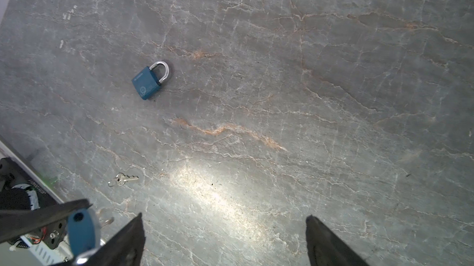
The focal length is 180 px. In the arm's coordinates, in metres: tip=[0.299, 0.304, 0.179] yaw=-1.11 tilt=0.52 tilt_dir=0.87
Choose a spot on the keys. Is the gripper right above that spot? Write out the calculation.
Keys: at (123, 179)
Going straight down, the gripper lands at: (248, 164)
Gap right in the image ≈ -0.214 m
Gap up in the image ≈ -0.035 m
Image right, in the arm's axes = (cos(yaw), sin(yaw)) = (cos(-1.11), sin(-1.11)) = (0.445, -0.896)
Image up, in the arm's axes = (-sin(yaw), cos(yaw)) = (0.896, 0.445)
Move = gap right × image right + gap up × image up = -0.214 × (0.445, -0.896) + (-0.035) × (0.896, 0.445) = (-0.127, 0.176) m
New position = tip + move = (0.299, 0.304) + (-0.127, 0.176) = (0.172, 0.480) m
Length of the move = √((-0.127)² + 0.176²) = 0.217 m
Lined up (within 0.02 m)? 0.217 ≥ 0.02, so no
